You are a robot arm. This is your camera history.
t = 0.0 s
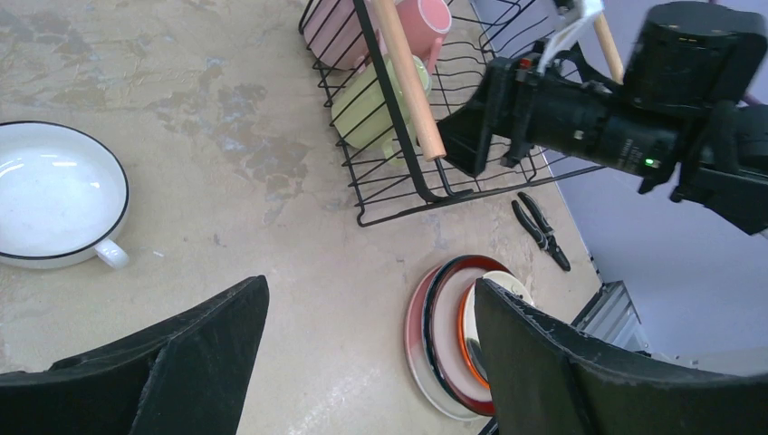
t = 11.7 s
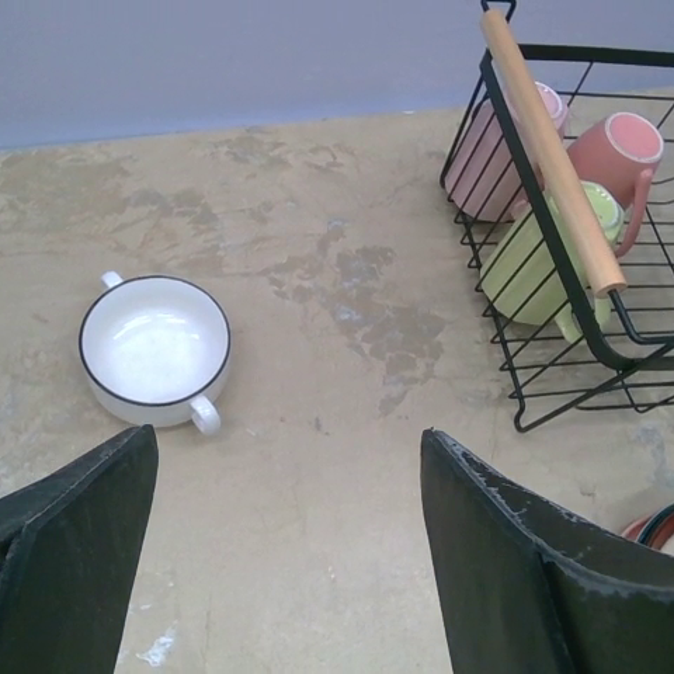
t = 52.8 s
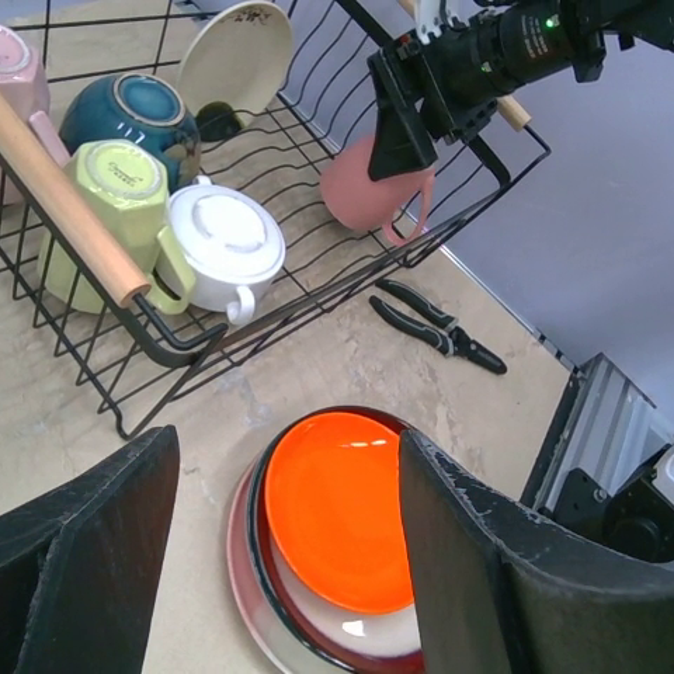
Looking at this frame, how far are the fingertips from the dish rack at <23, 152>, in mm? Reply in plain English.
The distance from the fingertips to the dish rack at <23, 152> is 227 millimetres.
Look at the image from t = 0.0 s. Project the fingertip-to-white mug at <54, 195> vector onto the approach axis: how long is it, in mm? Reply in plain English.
Along the tool axis, the white mug at <54, 195> sits beyond the tool tip by 146 millimetres.
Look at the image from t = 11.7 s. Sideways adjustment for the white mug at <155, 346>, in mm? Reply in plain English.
The TCP must translate sideways to align with the white mug at <155, 346>, by 119 millimetres left.
